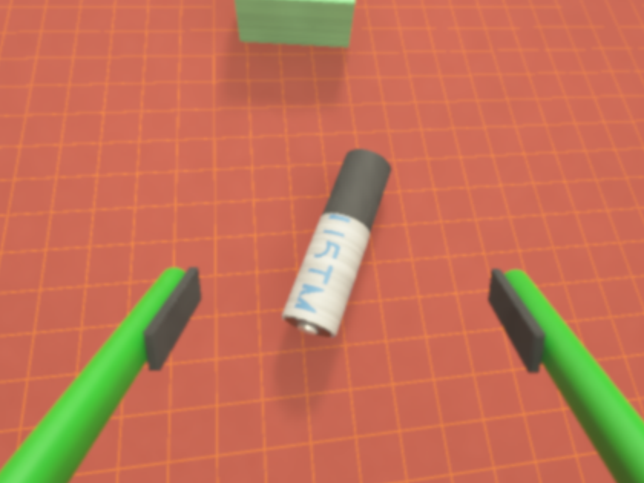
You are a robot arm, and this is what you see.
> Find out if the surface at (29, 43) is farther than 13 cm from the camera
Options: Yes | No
Yes
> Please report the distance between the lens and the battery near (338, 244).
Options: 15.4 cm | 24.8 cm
15.4 cm
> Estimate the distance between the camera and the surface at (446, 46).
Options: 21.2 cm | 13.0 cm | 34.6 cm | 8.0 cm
21.2 cm
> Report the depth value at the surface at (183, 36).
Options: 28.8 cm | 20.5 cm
20.5 cm
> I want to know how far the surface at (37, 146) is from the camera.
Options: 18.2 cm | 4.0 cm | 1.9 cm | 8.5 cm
18.2 cm
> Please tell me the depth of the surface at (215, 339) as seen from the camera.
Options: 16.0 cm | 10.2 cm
16.0 cm
